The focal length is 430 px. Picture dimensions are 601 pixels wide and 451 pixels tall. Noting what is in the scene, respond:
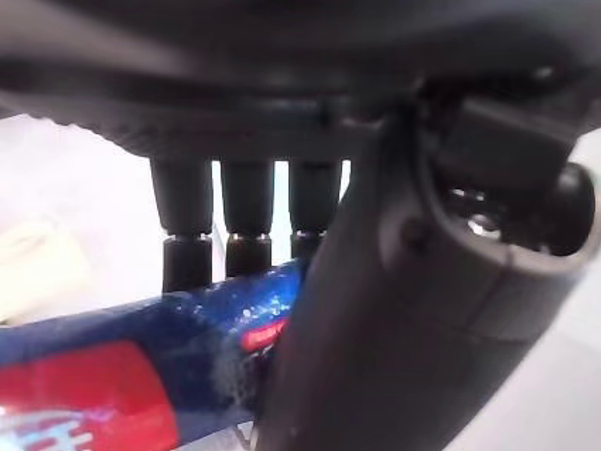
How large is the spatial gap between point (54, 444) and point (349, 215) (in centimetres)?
7.0

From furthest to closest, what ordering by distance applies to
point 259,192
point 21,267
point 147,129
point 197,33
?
point 21,267 > point 259,192 > point 147,129 > point 197,33

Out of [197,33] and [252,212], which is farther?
[252,212]

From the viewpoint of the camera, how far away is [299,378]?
3.10 inches

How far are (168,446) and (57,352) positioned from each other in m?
0.031

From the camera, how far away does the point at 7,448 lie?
75 millimetres

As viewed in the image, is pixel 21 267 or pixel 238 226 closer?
pixel 238 226

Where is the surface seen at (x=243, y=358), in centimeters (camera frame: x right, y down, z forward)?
(-1.4, 3.2, 10.1)

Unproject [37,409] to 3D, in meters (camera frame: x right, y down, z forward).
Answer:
(-0.049, 0.035, 0.077)

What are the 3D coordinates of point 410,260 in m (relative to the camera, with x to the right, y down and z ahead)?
(0.015, 0.005, 0.058)

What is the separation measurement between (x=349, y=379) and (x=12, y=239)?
0.518 metres

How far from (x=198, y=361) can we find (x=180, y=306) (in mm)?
15

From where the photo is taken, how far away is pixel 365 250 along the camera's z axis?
63 millimetres

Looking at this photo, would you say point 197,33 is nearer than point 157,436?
Yes

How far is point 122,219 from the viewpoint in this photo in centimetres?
60.4

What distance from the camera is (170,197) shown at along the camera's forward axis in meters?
0.135

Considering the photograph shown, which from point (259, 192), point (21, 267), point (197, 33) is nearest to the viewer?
point (197, 33)

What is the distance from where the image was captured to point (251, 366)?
102 mm

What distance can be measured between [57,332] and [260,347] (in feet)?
0.149

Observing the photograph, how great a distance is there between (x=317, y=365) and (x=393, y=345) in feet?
0.053

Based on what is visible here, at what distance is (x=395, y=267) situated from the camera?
6.0cm

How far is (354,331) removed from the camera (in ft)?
0.221

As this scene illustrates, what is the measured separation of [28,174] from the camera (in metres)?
0.526
